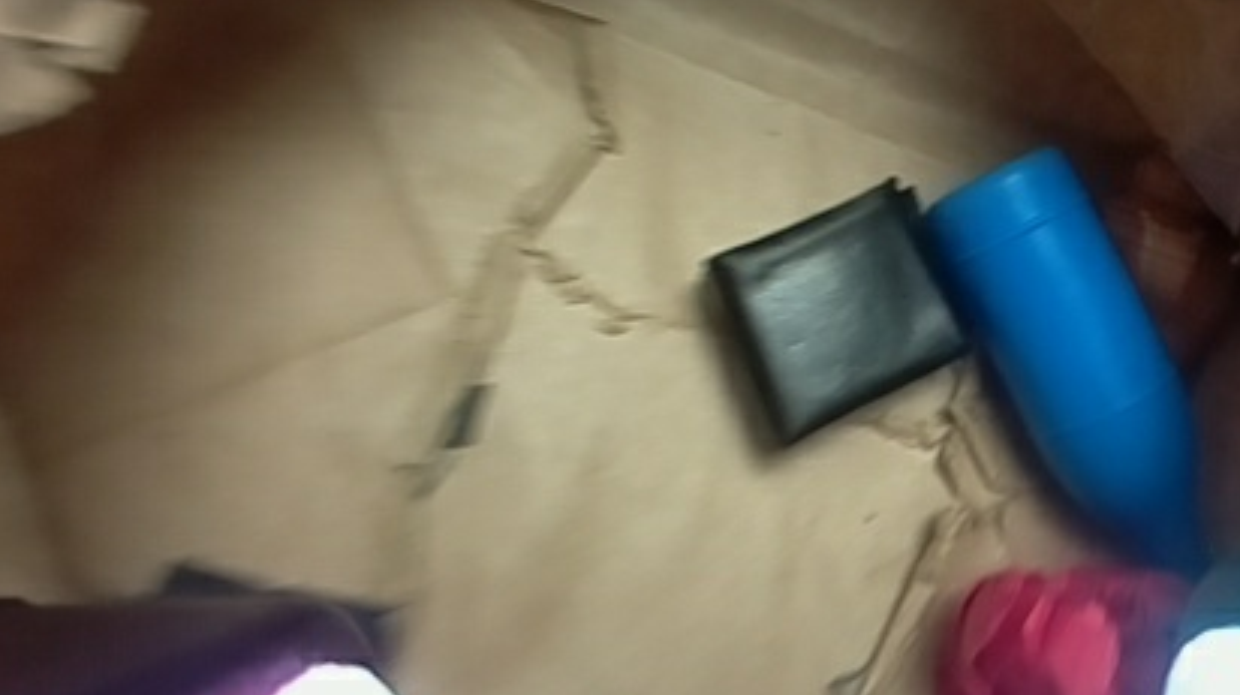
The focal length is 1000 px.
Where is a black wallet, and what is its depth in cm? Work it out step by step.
Location: (835, 311)
Edges: (737, 357), (932, 270)
Apparent size = sqrt((932 - 737)^2 + (357 - 270)^2) = 214 px
Physical size ≈ 5.5 cm
Distance = focal length * physical size / apparent size = 1000 * 5.5 / 214 = 25.7 cm
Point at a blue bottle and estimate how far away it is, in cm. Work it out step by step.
Location: (1081, 350)
Edges: (1013, 413), (1164, 338)
Apparent size = sqrt((1164 - 1013)^2 + (413 - 338)^2) = 169 px
Physical size ≈ 4.0 cm
Distance = focal length * physical size / apparent size = 1000 * 4.0 / 169 = 23.7 cm
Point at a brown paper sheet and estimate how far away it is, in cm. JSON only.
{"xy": [425, 446], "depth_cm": 23.8}
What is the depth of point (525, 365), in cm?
24.9
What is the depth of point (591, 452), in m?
0.248
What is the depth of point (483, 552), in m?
0.235
